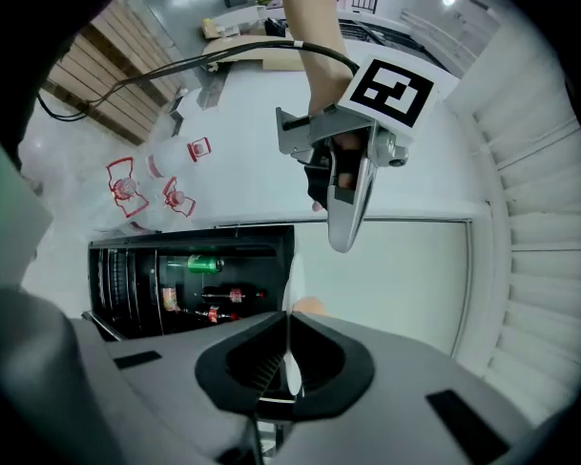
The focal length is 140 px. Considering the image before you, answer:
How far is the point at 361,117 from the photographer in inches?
3.78

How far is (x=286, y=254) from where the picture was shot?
26.8cm

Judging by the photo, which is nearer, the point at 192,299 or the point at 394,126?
the point at 394,126

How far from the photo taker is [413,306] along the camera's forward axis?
0.82 metres

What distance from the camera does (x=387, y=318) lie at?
0.84 m

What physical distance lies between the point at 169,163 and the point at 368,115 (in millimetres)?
1313

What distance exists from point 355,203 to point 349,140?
62 mm

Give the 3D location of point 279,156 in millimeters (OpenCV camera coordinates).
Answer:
(-70, -473, 835)

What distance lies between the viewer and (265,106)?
2.877 ft

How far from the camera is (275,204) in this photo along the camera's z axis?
0.80 m

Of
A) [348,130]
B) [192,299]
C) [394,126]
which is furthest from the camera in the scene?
[192,299]

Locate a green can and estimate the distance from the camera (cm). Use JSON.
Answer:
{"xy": [203, 264], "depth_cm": 43.8}

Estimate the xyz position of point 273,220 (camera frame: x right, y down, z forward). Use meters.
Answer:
(-0.107, -0.078, 0.894)

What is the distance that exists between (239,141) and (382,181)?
0.94m

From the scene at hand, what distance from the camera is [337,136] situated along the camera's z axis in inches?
4.92

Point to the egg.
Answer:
[310, 306]

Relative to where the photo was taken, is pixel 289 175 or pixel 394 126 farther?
pixel 289 175

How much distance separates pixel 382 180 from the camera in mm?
759

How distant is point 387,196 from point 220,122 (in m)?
1.26
